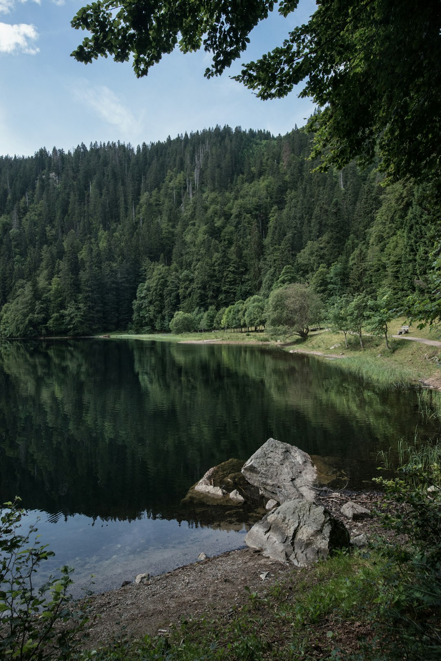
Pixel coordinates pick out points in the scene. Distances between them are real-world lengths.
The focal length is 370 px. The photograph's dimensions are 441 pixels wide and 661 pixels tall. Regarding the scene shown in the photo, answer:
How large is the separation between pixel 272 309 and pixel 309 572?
55.7m

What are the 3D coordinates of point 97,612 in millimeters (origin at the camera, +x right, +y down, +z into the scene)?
(-2120, 4862, 6312)

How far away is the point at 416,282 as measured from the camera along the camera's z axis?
8.73 metres

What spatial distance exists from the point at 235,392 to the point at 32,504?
16549 millimetres

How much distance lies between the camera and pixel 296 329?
196 ft

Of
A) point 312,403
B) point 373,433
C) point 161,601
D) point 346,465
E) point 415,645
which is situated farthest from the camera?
point 312,403

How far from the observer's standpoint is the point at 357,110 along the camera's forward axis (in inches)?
226

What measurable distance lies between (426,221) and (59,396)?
2729cm

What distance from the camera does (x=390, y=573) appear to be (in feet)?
14.8

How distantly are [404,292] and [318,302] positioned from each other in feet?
44.6

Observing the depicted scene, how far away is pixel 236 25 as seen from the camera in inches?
194

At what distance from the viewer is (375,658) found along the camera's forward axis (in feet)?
10.4

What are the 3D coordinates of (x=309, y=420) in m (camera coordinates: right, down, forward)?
(4.63, 4.65, 19.03)

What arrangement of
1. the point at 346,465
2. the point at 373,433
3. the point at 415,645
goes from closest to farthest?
the point at 415,645
the point at 346,465
the point at 373,433

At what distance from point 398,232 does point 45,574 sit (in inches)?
2605

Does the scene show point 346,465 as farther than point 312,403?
No

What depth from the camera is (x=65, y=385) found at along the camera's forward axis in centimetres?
3134

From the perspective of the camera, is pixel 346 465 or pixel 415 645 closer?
pixel 415 645

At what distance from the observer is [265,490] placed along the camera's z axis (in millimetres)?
11195

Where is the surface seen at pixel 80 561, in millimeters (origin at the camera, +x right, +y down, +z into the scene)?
(-3264, 5389, 8555)

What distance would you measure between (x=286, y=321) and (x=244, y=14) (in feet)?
186

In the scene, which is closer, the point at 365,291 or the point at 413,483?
the point at 413,483

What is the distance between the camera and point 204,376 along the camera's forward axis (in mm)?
34125
